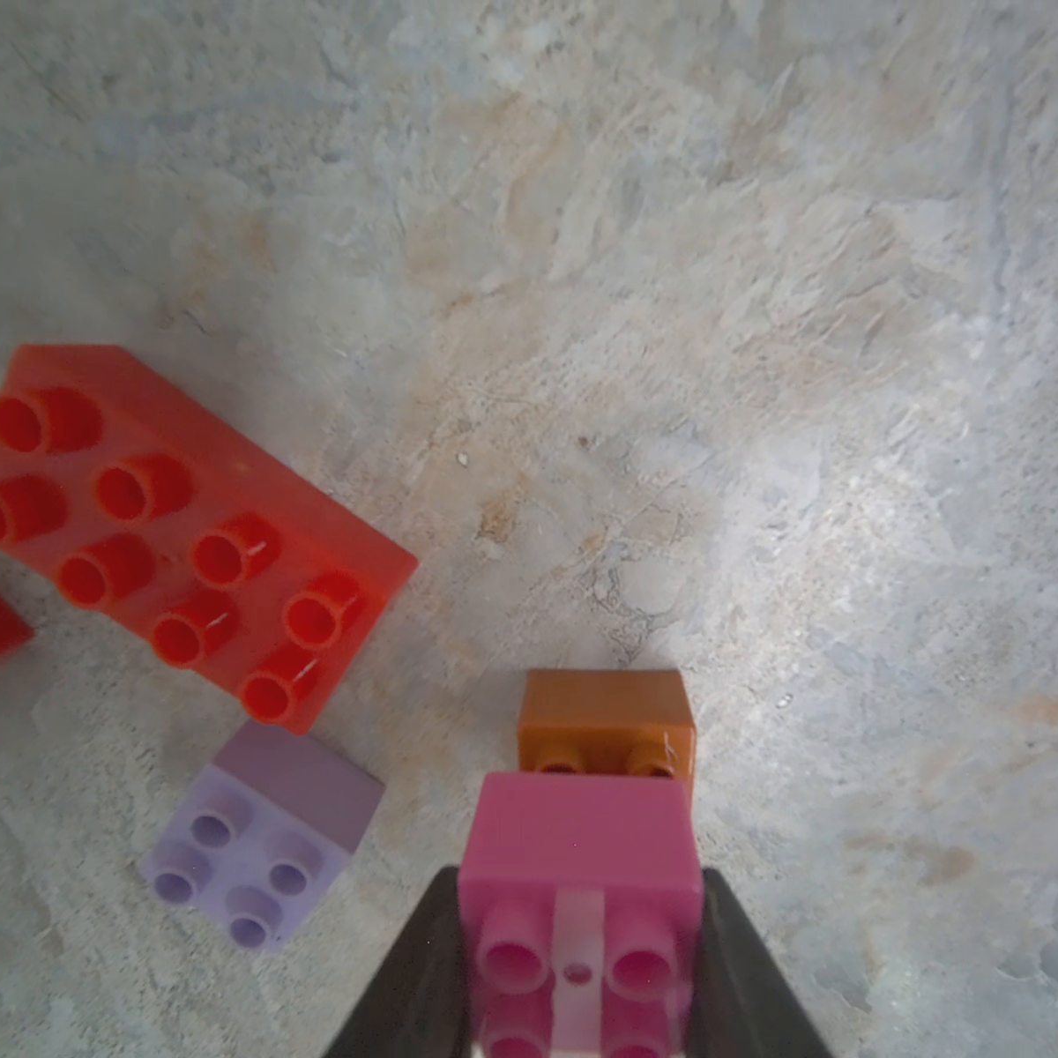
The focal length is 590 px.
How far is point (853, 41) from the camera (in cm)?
8.5
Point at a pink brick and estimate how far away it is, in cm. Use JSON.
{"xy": [583, 875], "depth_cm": 7.2}
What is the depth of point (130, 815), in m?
0.122
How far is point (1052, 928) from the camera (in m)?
0.135
